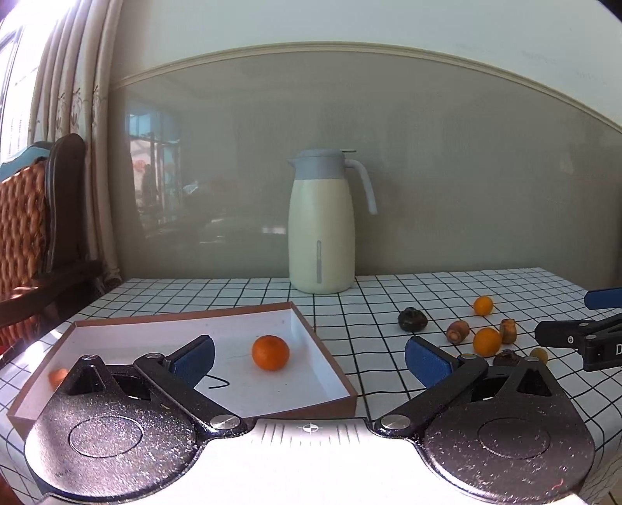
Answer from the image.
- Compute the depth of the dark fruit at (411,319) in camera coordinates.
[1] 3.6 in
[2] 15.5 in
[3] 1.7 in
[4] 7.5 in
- 2
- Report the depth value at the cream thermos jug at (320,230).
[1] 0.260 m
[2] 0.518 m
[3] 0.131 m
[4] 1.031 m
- 2
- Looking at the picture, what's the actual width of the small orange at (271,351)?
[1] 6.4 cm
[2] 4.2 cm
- 2
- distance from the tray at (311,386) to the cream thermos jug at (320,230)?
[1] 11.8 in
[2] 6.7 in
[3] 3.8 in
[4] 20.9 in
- 1
